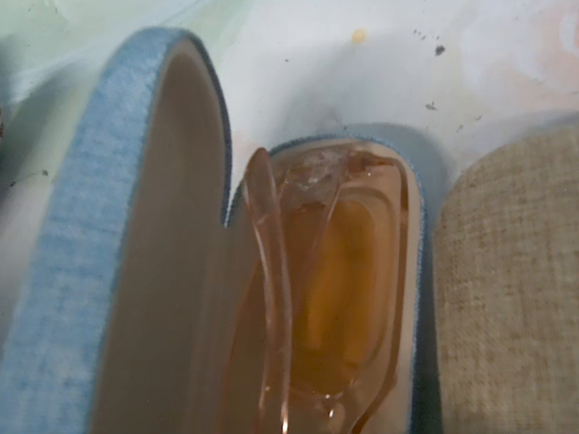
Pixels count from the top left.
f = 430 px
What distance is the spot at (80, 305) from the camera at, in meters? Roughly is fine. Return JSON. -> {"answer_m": 0.07}
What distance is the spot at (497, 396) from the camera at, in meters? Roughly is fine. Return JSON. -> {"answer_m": 0.07}
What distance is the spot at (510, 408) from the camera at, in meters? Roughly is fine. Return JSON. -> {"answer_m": 0.07}
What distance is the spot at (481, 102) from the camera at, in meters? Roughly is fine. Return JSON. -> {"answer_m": 0.13}
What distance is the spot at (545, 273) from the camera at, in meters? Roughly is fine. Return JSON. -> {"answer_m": 0.08}
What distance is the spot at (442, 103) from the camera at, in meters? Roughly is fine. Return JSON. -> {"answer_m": 0.14}
